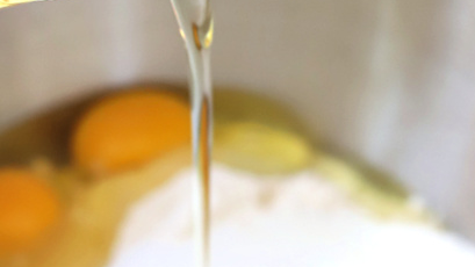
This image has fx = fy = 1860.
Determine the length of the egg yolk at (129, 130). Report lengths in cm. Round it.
4
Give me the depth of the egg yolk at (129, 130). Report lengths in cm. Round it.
64
